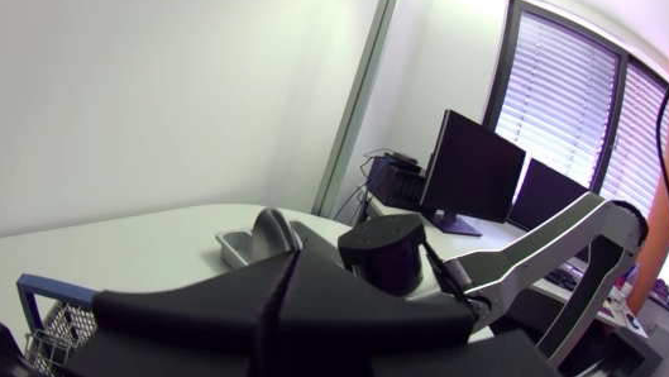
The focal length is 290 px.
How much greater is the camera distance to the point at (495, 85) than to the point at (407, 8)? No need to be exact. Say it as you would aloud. thirty-five centimetres
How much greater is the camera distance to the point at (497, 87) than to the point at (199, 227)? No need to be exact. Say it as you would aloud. one hundred twenty-four centimetres
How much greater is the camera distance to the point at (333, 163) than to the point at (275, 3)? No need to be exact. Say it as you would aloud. twenty-seven centimetres
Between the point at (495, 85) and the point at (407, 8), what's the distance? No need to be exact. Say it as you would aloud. ninety-five centimetres
